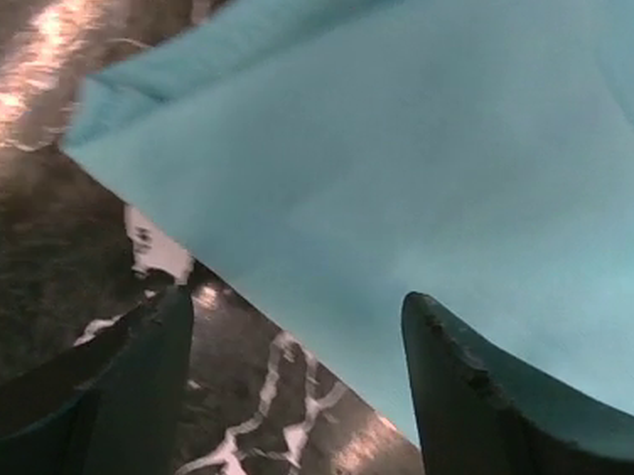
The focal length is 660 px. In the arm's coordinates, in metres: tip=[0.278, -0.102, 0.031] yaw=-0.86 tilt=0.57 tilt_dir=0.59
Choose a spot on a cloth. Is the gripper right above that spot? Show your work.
Cloth: pixel (569, 137)
Going straight down, the gripper lands at: (291, 283)
Error right in the picture ≈ 0.066 m
Error up in the picture ≈ 0.038 m
Picture right, in the arm's axes = (cos(yaw), sin(yaw)) = (cos(-0.86), sin(-0.86)) = (0.652, -0.758)
Picture up, in the arm's axes = (-sin(yaw), cos(yaw)) = (0.758, 0.652)
Move = error right × picture right + error up × picture up = 0.066 × (0.652, -0.758) + 0.038 × (0.758, 0.652) = (0.072, -0.025) m
New position = tip + move = (0.278, -0.102) + (0.072, -0.025) = (0.350, -0.127) m
Length of the move = √(0.072² + (-0.025)²) = 0.076 m
Lined up (within 0.02 m)? 0.076 ≥ 0.02, so no
